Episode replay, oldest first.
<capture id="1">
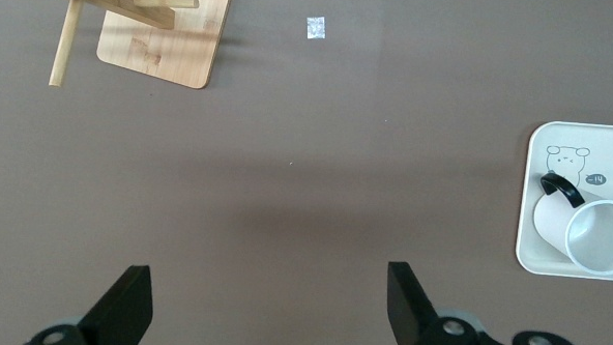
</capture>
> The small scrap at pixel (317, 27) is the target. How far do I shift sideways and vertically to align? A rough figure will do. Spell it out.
Right four centimetres / up sixteen centimetres
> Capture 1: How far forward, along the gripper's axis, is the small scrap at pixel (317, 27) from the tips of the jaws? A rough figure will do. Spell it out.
Forty-one centimetres
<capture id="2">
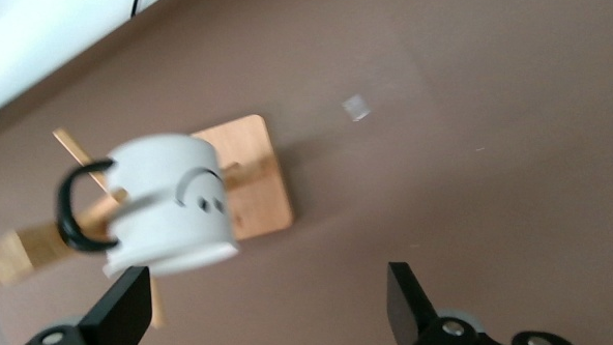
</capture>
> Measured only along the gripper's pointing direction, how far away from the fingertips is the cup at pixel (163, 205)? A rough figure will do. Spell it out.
Ten centimetres
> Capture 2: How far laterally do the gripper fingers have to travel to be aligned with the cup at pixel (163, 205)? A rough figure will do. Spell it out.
Left eight centimetres
